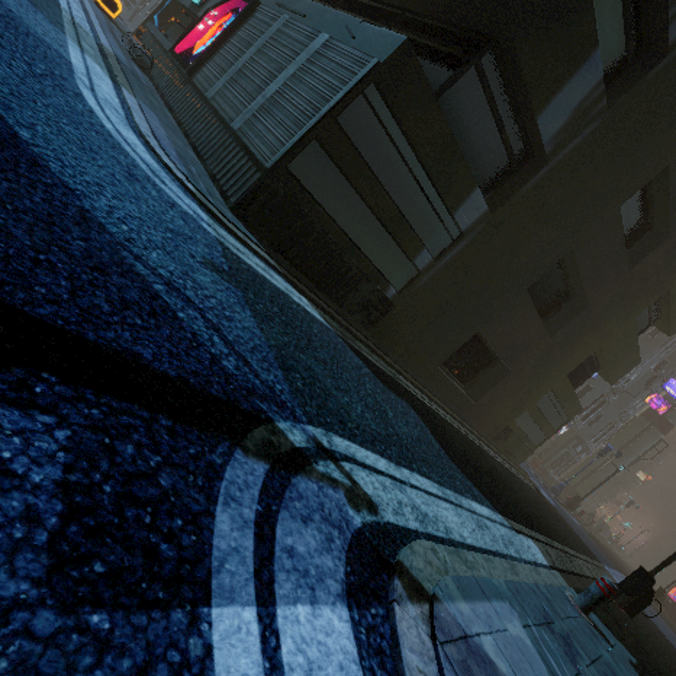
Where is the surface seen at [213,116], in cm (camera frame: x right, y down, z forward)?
(-226, -409, 872)

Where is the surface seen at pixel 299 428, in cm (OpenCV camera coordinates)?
(-24, 58, 302)

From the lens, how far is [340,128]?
22.7ft

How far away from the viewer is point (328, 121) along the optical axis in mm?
6719

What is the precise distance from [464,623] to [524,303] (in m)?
10.4

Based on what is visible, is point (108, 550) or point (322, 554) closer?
point (108, 550)

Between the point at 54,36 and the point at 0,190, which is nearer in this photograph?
the point at 0,190

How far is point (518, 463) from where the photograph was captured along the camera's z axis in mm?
19084

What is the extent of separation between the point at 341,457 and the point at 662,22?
10295 millimetres

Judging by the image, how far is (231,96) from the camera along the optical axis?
8.70m

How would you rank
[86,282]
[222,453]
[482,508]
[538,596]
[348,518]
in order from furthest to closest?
1. [482,508]
2. [538,596]
3. [348,518]
4. [86,282]
5. [222,453]

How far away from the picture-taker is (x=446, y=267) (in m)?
9.71

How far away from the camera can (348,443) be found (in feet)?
11.8

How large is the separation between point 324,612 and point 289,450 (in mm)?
966

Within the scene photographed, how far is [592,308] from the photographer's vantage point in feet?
44.7

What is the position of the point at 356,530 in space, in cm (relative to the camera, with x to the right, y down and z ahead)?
(11, 109, 264)

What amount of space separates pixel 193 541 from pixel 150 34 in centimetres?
1640

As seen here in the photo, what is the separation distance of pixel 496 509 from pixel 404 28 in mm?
8997

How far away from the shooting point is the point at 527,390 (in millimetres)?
15209

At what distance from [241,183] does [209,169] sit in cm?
116

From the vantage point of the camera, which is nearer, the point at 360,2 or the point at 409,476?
the point at 409,476

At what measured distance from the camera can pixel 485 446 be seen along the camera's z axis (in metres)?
13.1

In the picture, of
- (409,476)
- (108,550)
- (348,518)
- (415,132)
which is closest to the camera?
(108,550)
